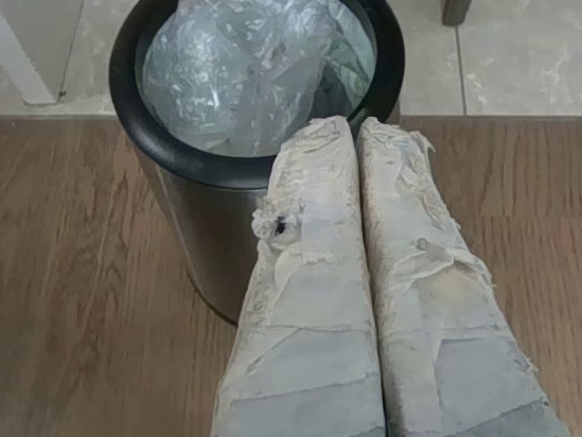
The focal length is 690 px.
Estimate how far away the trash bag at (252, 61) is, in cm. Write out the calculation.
Real size ≈ 17.1 cm
Edges: (154, 113), (350, 11)
Size in pixels = sqrt((350 - 154)^2 + (113 - 11)^2) = 221 px
Depth = focal length * real size / size in pixels = 690 * 17.1 / 221 = 53.4 cm
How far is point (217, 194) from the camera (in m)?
0.43
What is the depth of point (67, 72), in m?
0.91
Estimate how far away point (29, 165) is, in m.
0.84
